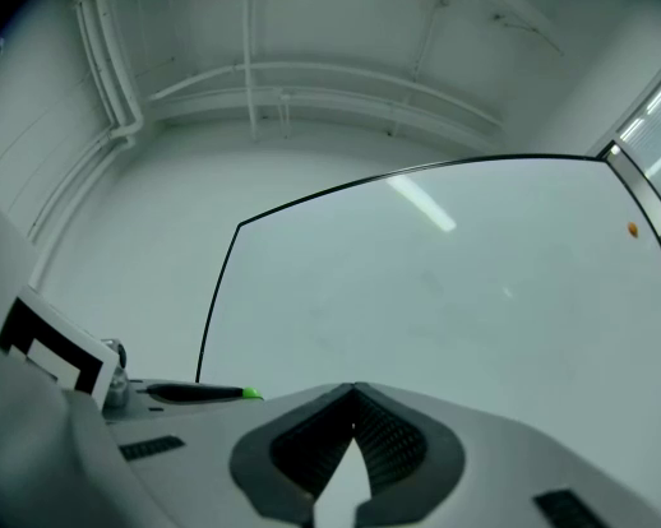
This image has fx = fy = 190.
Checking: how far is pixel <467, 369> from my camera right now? Depth: 20.3 centimeters.
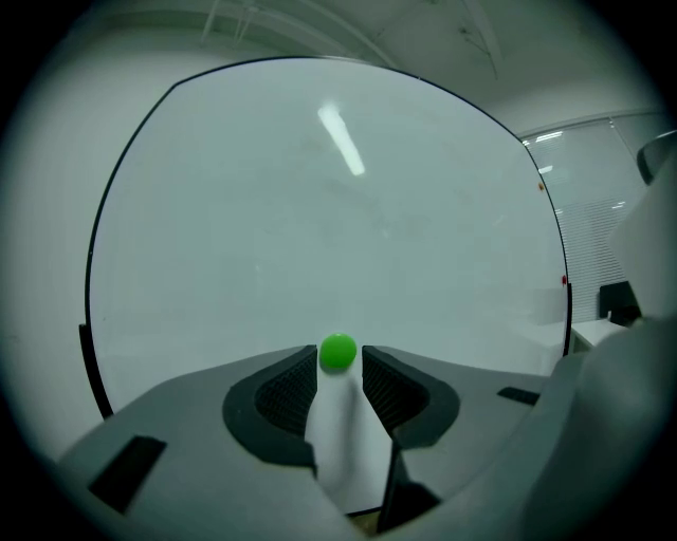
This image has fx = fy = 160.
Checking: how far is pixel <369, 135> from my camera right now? Depth: 16.4 centimeters.
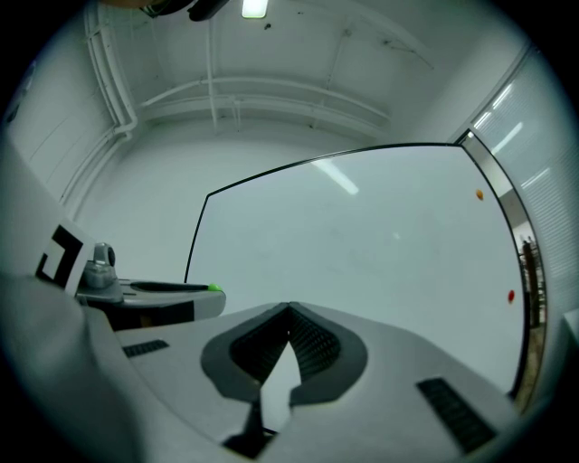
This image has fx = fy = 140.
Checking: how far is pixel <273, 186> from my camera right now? Depth: 48.1 centimeters.
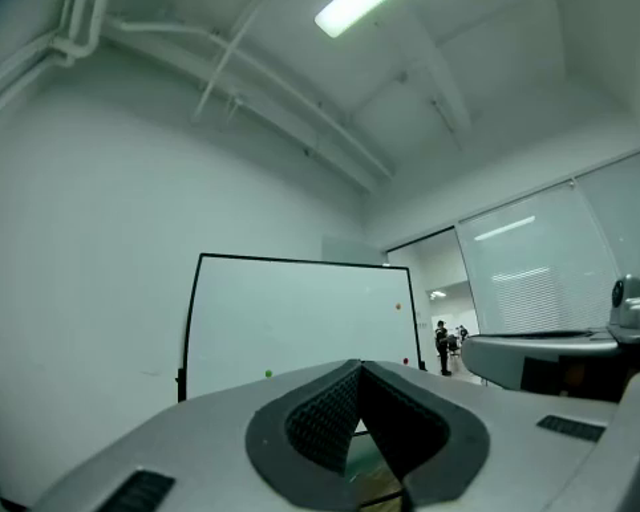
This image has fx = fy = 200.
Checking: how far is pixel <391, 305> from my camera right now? Depth: 109.0 centimeters.
